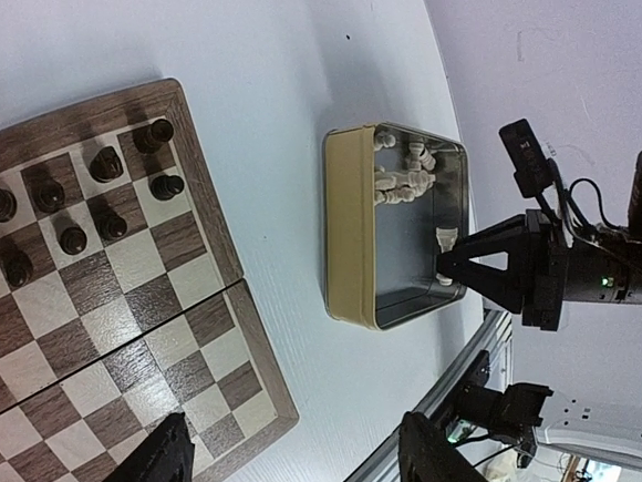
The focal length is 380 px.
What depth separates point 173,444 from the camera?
0.251 ft

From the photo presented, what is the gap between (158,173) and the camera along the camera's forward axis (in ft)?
0.698

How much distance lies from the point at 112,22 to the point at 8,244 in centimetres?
16.1

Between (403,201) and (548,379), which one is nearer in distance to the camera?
(403,201)

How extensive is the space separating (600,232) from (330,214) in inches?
8.98

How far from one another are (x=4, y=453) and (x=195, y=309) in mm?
161

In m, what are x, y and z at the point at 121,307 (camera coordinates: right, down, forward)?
(-0.118, 0.040, 0.200)

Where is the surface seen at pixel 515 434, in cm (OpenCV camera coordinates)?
(27.2, 26.6, 43.0)

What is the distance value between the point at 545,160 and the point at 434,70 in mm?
301

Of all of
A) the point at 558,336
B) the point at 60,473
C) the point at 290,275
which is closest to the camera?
the point at 60,473

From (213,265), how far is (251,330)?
59 millimetres

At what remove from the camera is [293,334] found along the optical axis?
1.062ft

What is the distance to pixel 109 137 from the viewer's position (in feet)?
0.624

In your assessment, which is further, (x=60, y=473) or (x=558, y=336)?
(x=558, y=336)

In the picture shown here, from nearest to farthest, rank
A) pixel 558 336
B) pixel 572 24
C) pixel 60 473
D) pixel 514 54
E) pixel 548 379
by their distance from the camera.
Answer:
pixel 60 473, pixel 572 24, pixel 514 54, pixel 558 336, pixel 548 379

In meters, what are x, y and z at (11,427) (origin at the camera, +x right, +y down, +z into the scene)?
(-0.179, 0.110, 0.149)

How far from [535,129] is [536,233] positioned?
0.309 metres

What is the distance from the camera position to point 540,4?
0.379 metres

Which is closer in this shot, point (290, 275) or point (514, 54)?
point (290, 275)

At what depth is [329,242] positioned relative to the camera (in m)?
0.338

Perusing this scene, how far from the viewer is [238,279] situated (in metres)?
0.256

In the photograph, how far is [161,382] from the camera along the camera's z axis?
21.8 centimetres

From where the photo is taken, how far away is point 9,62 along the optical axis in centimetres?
15.8
